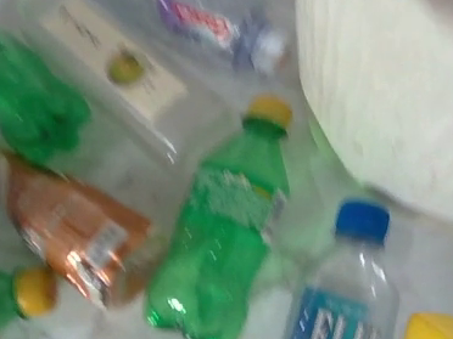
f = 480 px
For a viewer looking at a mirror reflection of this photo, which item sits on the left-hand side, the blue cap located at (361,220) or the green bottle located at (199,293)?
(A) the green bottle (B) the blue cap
B

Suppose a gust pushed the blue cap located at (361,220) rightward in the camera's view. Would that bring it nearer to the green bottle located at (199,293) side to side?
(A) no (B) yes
A

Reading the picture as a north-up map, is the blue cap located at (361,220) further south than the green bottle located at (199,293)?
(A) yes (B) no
B

